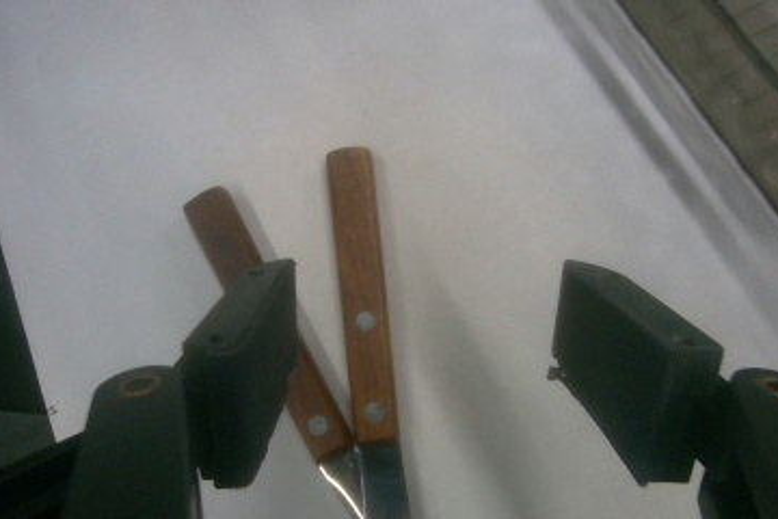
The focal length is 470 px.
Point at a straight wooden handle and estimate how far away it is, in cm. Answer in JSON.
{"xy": [351, 176], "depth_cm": 16.1}
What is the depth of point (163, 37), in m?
0.19
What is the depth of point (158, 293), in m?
0.17
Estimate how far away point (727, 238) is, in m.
0.16
